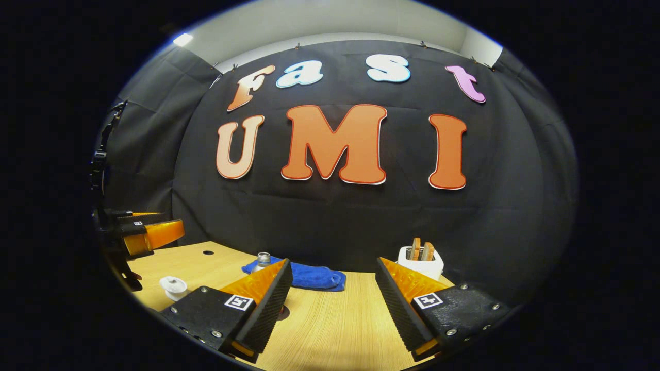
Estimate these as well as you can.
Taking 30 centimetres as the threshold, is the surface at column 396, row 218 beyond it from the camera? yes
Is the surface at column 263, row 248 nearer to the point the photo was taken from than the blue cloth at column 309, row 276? no
